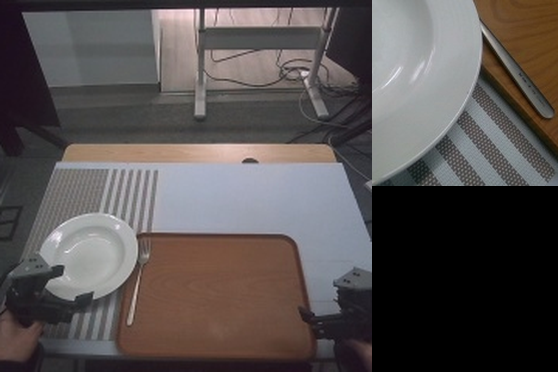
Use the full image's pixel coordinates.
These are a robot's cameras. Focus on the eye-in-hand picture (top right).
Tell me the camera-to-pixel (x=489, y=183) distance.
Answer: 16.6cm
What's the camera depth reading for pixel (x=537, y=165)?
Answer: 18.3cm
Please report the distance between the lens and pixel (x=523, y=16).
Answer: 23.8cm
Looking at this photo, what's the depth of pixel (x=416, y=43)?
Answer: 17.2cm
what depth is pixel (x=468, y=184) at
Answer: 16.1cm
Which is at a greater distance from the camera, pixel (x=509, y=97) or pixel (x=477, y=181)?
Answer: pixel (x=509, y=97)
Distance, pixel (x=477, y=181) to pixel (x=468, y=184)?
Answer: 0.6cm
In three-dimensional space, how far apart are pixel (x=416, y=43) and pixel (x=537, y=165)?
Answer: 11.3cm
